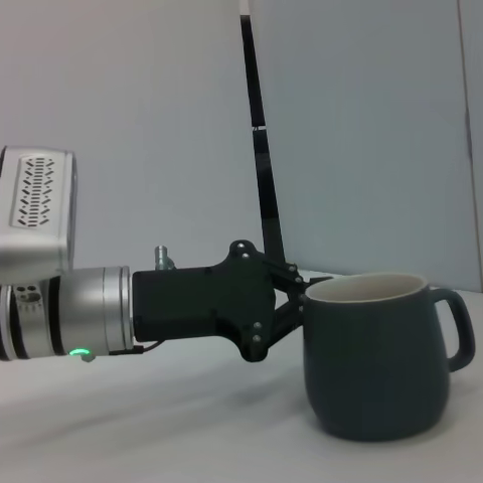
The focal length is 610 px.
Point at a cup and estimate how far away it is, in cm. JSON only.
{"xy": [372, 372], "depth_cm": 36.9}
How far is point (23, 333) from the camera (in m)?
0.386
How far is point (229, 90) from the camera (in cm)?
95.4
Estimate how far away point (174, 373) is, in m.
0.549
